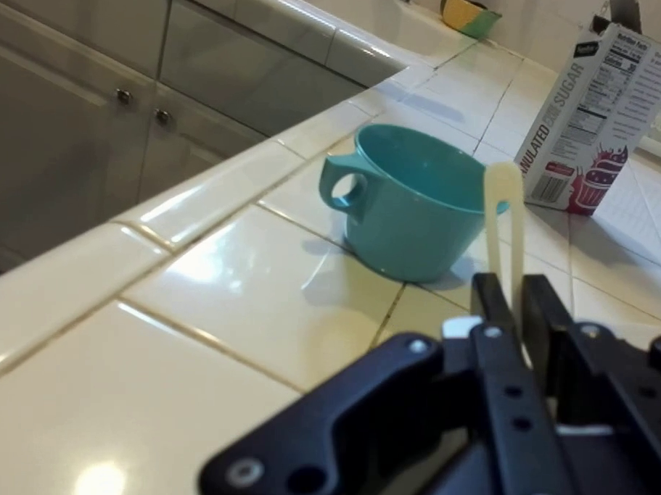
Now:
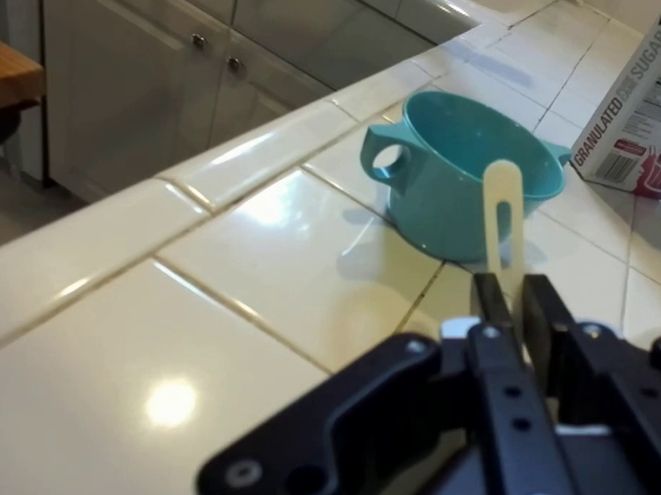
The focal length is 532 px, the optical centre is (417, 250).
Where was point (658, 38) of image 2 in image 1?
[574, 69]
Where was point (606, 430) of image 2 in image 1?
on the gripper
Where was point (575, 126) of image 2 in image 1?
[507, 154]
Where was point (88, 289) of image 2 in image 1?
[52, 336]
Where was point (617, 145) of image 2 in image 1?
[548, 167]
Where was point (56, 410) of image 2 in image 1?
[34, 457]
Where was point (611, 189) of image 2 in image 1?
[546, 209]
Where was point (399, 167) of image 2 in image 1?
[356, 195]
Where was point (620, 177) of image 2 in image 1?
[553, 197]
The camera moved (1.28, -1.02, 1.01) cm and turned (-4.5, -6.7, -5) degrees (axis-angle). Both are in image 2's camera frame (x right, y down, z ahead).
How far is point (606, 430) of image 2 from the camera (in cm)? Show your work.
Match in image 1: it moves with the camera, so can't triangulate
Depth by eye ≈ 9.7 cm
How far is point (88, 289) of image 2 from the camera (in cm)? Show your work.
Match in image 1: (52, 336)
Lens distortion: small
Corrected for the turn = (52, 336) rotated by (4.5, 6.7, 5) degrees = (135, 262)
Parallax in x = 135 - 88 = 47 px
Pixels from centre = 135 - 417 = -282 px
Depth = (focal length · move right - pixels from centre · move ahead) / parallax = (532 · 1.28 - (-282) · 1.01) / 47 = (680.96 - (-284.82)) / 47 = 965.78 / 47 = 20.5 cm
